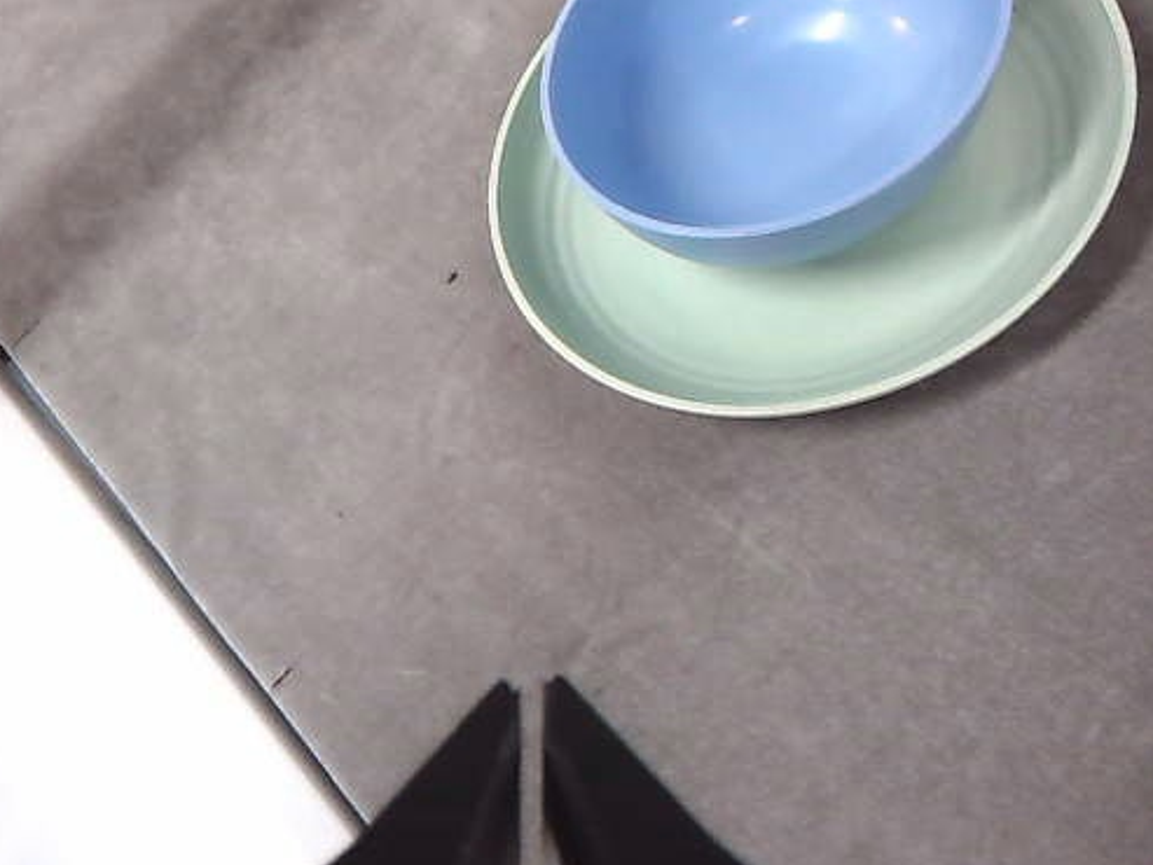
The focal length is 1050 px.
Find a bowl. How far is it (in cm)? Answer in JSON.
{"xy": [770, 73], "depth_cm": 36.1}
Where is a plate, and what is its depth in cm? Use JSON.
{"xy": [744, 342], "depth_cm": 33.9}
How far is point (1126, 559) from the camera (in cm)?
27.9
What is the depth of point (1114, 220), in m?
0.313
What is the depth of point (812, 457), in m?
0.322
